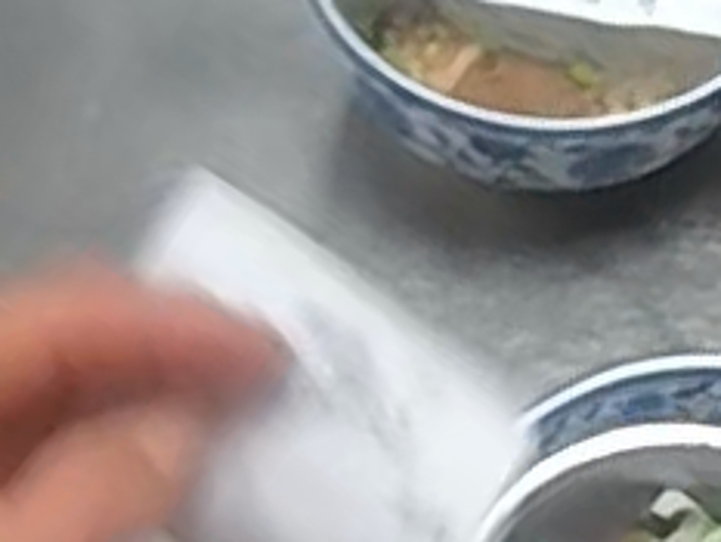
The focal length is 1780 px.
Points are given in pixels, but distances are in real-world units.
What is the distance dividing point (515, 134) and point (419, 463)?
275 mm

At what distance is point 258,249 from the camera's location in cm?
32.2

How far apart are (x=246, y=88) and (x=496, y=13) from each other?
0.372 feet

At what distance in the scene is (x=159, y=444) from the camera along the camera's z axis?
1.015ft

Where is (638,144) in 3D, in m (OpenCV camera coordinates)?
(0.091, -0.041, 0.579)

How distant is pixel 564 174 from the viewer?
588 millimetres

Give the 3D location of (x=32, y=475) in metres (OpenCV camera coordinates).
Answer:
(-0.055, 0.034, 0.299)

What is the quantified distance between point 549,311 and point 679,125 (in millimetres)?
81

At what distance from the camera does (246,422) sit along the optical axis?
1.035 ft

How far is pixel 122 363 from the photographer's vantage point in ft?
0.985

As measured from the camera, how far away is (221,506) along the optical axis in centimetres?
31.5

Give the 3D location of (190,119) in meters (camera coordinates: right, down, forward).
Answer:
(-0.063, -0.056, 0.664)

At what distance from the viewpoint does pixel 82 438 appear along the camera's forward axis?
304 millimetres

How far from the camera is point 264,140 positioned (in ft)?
2.160

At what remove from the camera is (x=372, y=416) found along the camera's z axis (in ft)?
1.037

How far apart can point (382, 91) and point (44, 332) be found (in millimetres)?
305
